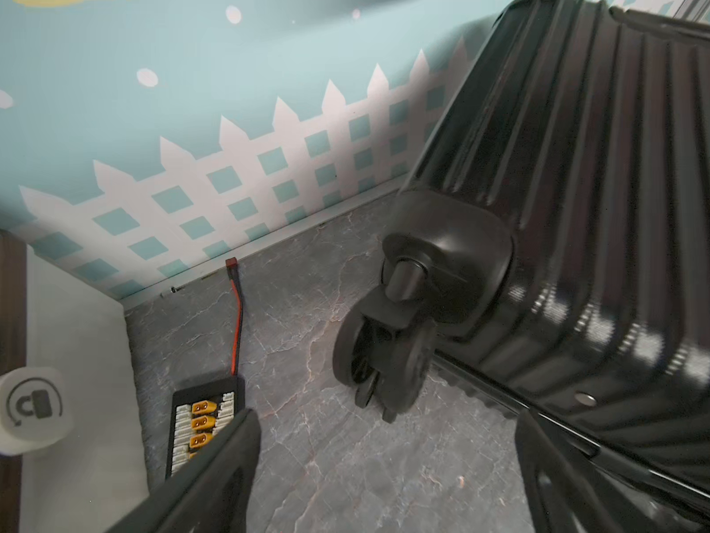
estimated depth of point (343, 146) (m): 0.40
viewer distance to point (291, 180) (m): 0.40
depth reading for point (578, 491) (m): 0.06
